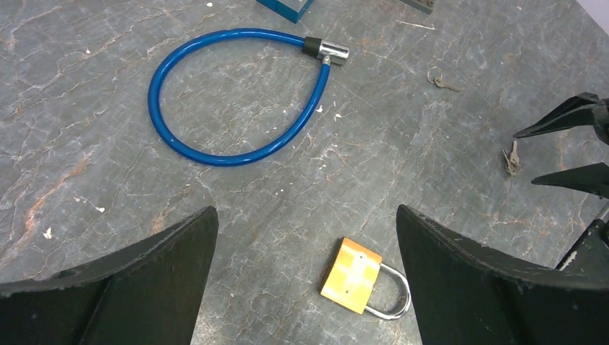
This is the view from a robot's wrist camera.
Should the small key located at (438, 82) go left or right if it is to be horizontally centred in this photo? Left.
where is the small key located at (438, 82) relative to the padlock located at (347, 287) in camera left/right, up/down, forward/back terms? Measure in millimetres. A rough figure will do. Right: 150 millimetres, up: 254 millimetres and forward: 131 millimetres.
